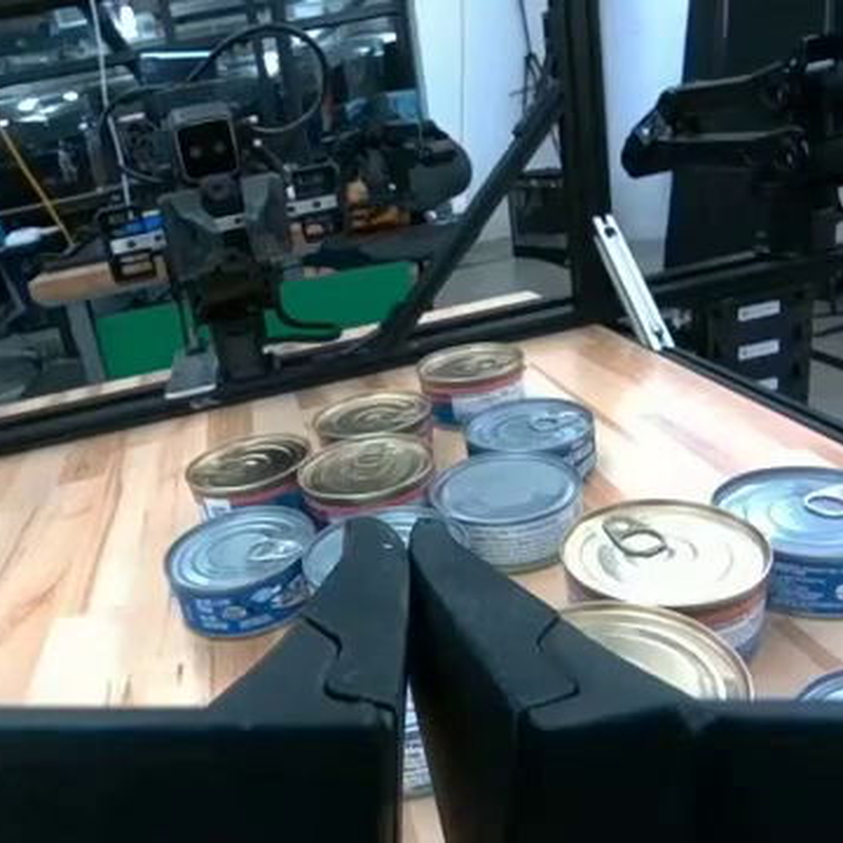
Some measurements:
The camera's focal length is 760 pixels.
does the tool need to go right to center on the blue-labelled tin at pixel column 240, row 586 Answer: No.
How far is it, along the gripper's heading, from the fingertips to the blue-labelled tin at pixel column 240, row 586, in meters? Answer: 0.21 m.
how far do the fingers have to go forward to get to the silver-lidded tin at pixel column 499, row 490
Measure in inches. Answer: 10 in.
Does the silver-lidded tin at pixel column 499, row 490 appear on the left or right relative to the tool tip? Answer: Right.
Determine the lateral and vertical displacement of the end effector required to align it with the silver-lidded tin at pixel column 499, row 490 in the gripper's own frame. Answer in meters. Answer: Right: 0.08 m, down: 0.10 m.
